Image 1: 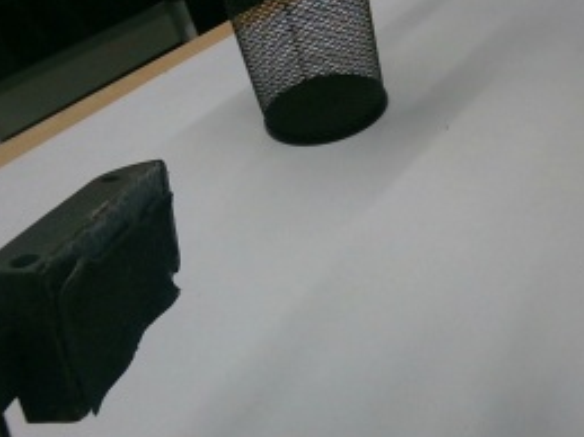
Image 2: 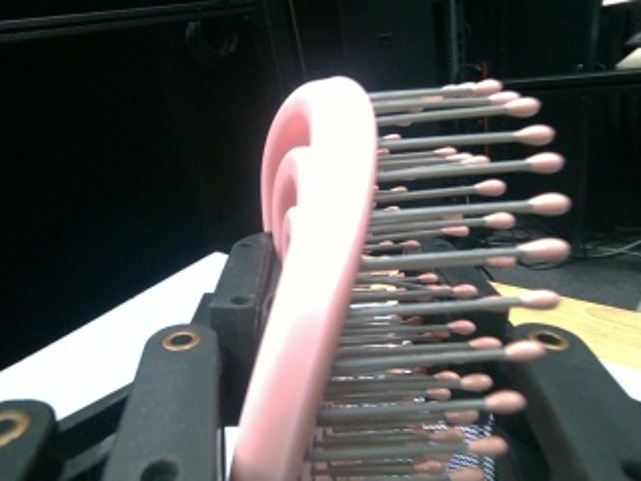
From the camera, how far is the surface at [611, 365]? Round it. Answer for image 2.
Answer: Approximately 30 cm.
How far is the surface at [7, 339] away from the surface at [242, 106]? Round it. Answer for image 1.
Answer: I get 31 cm.
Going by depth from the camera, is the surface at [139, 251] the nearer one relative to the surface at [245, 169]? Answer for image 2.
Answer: yes
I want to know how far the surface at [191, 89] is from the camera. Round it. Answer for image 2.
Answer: 122 cm.
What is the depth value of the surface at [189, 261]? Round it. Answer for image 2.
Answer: Around 132 cm.
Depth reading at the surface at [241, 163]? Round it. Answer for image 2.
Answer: About 139 cm.
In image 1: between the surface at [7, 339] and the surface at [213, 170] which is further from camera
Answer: I think the surface at [213, 170].
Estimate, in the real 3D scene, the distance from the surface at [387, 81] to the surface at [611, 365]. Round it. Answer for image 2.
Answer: That's roughly 126 cm.
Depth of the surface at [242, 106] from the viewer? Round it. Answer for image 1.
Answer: Its depth is about 37 cm.
